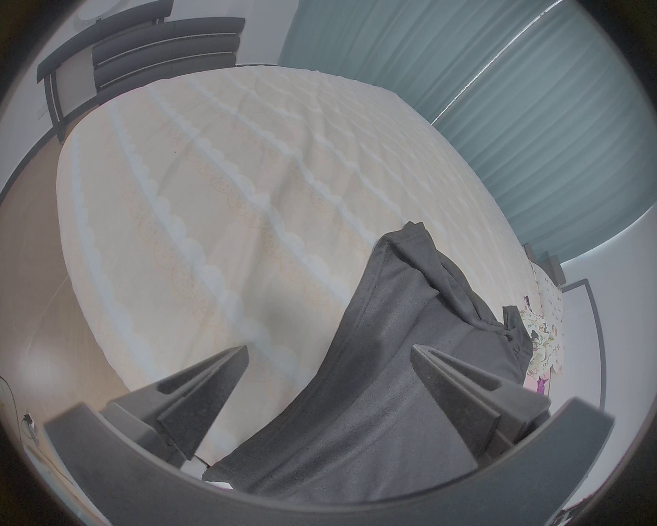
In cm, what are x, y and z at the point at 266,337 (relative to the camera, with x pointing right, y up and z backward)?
(-4.5, -5.5, -12.1)

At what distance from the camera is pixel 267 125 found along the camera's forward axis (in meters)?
0.203

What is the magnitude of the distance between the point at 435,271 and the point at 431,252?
0.072 feet

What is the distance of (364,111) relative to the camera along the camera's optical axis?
0.377m

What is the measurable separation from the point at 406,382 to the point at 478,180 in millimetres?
1162

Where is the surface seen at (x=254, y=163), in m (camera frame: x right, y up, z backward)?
(-0.080, 0.108, -0.170)

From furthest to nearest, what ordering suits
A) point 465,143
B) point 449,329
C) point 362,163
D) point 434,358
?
point 465,143 > point 362,163 > point 449,329 > point 434,358

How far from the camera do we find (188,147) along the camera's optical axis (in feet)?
0.472

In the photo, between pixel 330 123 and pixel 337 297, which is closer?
pixel 337 297

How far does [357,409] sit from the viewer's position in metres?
0.116

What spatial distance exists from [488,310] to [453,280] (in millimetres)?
150

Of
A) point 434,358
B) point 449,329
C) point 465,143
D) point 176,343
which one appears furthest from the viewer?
point 465,143

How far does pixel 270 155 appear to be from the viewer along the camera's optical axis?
18.3cm

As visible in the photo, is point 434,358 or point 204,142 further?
point 204,142

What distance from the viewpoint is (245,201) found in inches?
5.94

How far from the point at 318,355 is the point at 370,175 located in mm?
246

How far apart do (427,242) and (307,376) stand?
0.617ft

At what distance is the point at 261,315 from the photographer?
12.5 centimetres

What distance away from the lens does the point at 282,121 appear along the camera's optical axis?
0.716 feet

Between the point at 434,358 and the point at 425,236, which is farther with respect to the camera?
the point at 425,236

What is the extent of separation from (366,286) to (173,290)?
16.5 centimetres

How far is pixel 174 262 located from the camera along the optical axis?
109 millimetres

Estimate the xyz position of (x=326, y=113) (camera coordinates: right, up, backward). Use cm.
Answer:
(-0.2, 28.9, -28.2)
